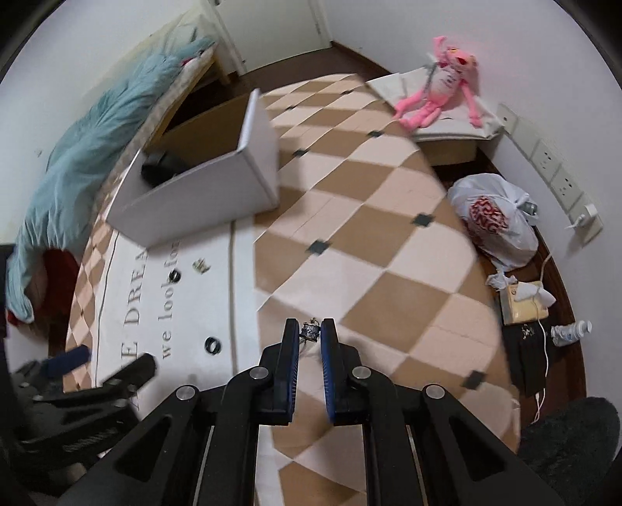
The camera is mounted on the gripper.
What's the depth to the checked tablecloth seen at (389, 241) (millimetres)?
Close to 166mm.
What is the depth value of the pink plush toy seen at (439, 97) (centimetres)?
Around 52.9cm.
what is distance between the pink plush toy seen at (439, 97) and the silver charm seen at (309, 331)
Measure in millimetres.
About 792mm, straight-line.
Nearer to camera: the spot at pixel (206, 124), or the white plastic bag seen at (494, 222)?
The spot at pixel (206, 124) is nearer the lens.
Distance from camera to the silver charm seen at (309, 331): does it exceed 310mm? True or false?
False
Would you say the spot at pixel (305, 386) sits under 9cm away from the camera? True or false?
False
